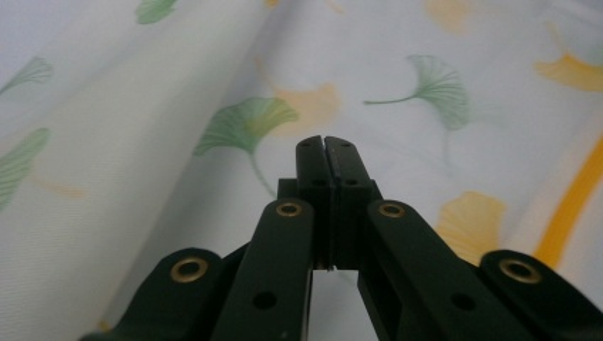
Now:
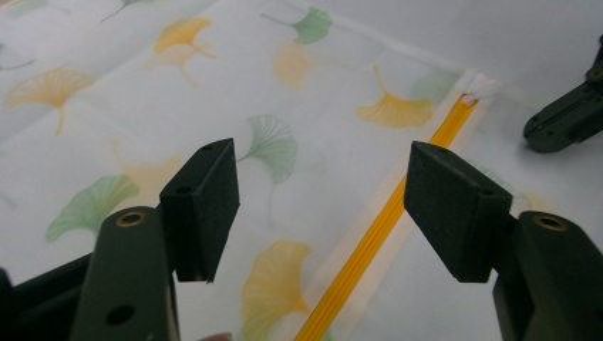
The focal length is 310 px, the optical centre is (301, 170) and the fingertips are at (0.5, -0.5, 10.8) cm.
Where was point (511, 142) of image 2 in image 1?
out of view
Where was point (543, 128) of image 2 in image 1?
out of view
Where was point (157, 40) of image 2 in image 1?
out of view
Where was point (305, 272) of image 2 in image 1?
[501, 229]
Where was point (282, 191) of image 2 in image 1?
[458, 138]
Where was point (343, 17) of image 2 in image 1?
out of view
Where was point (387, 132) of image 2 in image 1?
[573, 93]
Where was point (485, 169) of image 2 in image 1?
out of view
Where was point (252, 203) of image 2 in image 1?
[425, 147]
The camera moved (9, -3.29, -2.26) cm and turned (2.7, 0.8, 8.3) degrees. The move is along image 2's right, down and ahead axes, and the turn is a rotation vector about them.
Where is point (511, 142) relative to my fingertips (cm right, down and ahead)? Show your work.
In image 1: out of view, so can't triangulate
Depth ~ 20.1 cm
Right of the camera = (x - centre x) * depth / focal length = (511 - 301) * 20.1 / 310 = 13.6 cm
Down from the camera = (y - centre y) * depth / focal length = (142 - 170) * 20.1 / 310 = -1.8 cm
From the fingertips = (right, down, depth) - fingertips = (13.6, -1.8, 20.1) - (0.5, -0.5, 10.8) = (13.1, -1.3, 9.3) cm
Between the fingers? no
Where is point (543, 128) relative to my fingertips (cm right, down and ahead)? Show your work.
In image 1: out of view, so can't triangulate
Depth ~ 18.6 cm
Right of the camera ~ 14.7 cm
Down from the camera ~ -2.6 cm
From the fingertips = (right, down, depth) - fingertips = (14.7, -2.6, 18.6) - (0.5, -0.5, 10.8) = (14.2, -2.1, 7.8) cm
Between the fingers? no
